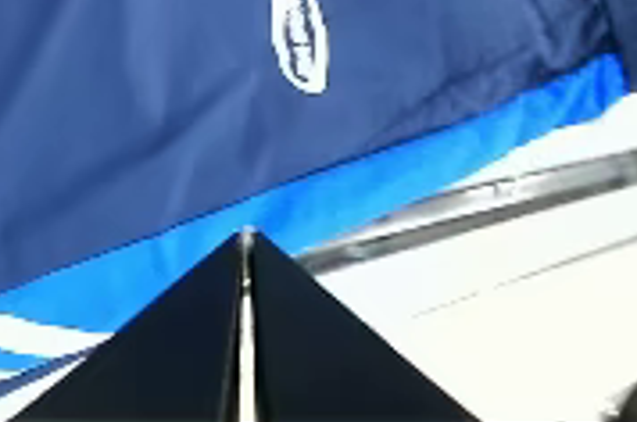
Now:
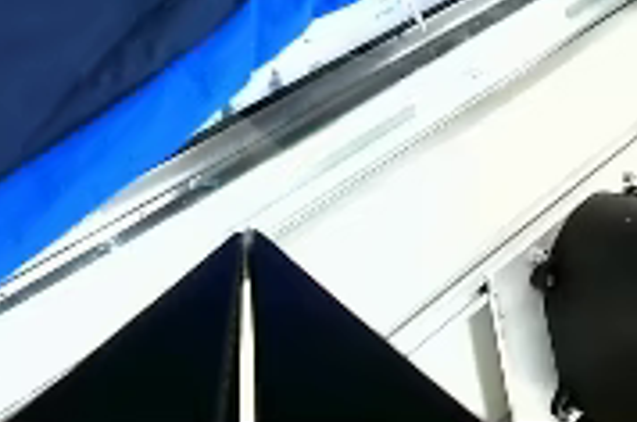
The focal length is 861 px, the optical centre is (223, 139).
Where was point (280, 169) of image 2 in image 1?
[428, 258]
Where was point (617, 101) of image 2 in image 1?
out of view
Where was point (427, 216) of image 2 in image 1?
[527, 346]
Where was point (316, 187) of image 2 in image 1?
[450, 284]
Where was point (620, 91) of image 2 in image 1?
out of view
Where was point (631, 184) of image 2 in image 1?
out of view
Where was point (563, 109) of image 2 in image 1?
out of view
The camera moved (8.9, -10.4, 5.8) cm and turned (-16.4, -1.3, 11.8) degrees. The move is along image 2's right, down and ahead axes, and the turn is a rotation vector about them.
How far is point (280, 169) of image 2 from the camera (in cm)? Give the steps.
Same point in image 1: (428, 258)
Lens distortion: small
Corrected for the turn = (428, 258) rotated by (16.4, 1.3, -11.8) degrees = (445, -36)
Shift in y = -36 − 169 = -205 px
Pixels from centre = -36 − 139 = -175 px
Depth = (focal length × move down − pixels from centre × move ahead) / shift = (861 × (-10.4) − (-175) × 5.8) / (-205) = (-8954.4 − (-1015)) / (-205) = -7939.4 / (-205) = 38.7 cm
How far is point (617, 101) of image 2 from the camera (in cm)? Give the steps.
Same point in image 1: out of view, so can't triangulate
Depth by eye ≈ 53.3 cm
